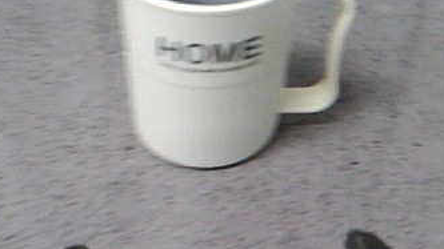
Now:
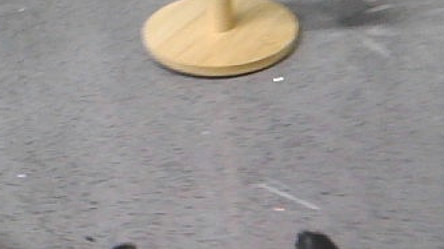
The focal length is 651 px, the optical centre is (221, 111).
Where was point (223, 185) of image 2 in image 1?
[70, 35]
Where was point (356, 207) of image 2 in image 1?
hidden
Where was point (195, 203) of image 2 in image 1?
[41, 50]
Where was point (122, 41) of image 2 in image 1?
out of view
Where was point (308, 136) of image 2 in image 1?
out of view
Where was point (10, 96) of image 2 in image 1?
out of view
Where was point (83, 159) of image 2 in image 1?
out of view
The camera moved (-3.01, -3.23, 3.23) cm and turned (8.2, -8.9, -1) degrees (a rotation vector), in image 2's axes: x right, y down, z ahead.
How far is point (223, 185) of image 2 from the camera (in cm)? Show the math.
Same point in image 1: (70, 35)
Lens distortion: small
Without the rotation = (70, 35) rotated by (-8.2, 8.9, 1) degrees = (175, 128)
Shift in y = 128 - 185 = -57 px
Pixels from centre = 128 - 111 = 17 px
Depth = (focal length * move down - pixels from centre * move ahead) / shift = (651 * (-3.23) - 17 * 3.23) / (-57) = (-2102.73 - 54.91) / (-57) = -2157.64 / (-57) = 37.9 cm
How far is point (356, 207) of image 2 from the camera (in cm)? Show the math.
Same point in image 1: hidden, so can't triangulate
Depth by eye: about 35.8 cm
